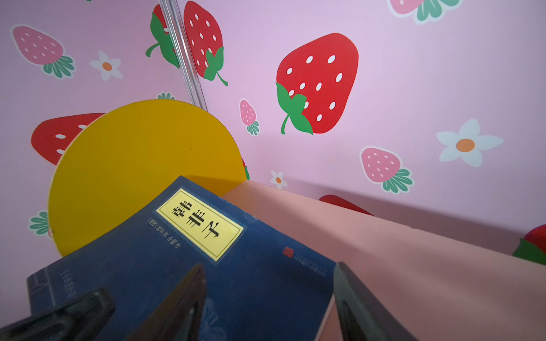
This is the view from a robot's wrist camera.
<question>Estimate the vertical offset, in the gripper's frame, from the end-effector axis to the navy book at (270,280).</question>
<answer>3.5 cm down</answer>
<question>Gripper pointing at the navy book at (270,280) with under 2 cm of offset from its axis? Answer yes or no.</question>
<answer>no</answer>
